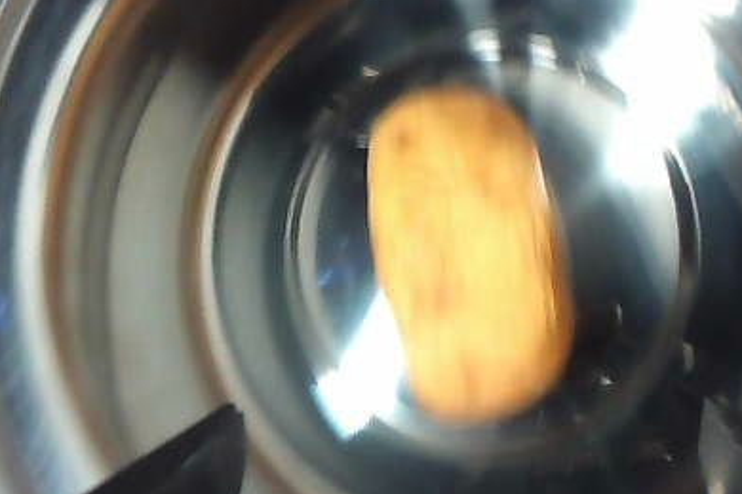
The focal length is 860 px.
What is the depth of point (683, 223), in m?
0.27
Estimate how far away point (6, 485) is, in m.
0.20
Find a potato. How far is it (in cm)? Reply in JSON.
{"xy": [465, 232], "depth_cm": 22.1}
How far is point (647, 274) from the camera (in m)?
0.28
